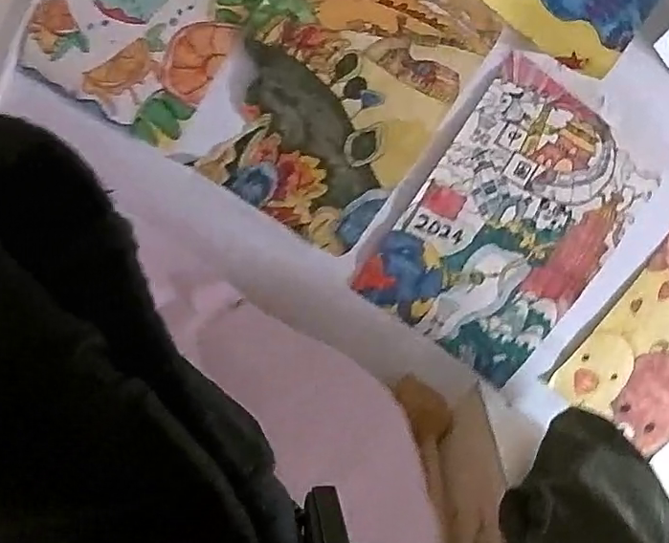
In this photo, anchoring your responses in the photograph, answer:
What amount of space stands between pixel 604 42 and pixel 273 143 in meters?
0.431

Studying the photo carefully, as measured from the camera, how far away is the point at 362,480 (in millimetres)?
489

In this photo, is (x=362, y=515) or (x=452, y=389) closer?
(x=362, y=515)

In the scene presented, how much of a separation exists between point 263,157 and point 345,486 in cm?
41.1

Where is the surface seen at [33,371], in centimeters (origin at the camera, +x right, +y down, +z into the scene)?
(-4.0, 1.3, 6.9)

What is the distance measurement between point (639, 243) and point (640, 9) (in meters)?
0.305

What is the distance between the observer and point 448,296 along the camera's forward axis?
0.751 meters

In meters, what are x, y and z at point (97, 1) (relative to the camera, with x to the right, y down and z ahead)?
(-0.287, -0.354, 0.647)

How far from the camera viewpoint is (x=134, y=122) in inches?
27.42

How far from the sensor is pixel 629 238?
27.92 inches

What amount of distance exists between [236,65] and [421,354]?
440 mm

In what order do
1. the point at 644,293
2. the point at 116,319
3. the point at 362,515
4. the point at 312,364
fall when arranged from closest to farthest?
the point at 116,319
the point at 362,515
the point at 312,364
the point at 644,293

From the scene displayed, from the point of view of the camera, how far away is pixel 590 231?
71.0 centimetres

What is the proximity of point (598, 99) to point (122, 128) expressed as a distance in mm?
598

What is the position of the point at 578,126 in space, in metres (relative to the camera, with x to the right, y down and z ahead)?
(0.304, -0.185, 0.671)

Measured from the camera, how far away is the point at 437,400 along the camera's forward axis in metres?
0.739

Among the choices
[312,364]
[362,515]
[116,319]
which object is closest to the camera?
[116,319]

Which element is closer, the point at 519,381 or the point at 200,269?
the point at 200,269

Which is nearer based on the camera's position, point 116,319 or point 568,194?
point 116,319

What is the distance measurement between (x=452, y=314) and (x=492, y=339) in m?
0.067

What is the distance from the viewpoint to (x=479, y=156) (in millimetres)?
693

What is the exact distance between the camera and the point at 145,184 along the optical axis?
2.386ft

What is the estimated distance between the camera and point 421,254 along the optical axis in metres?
0.736
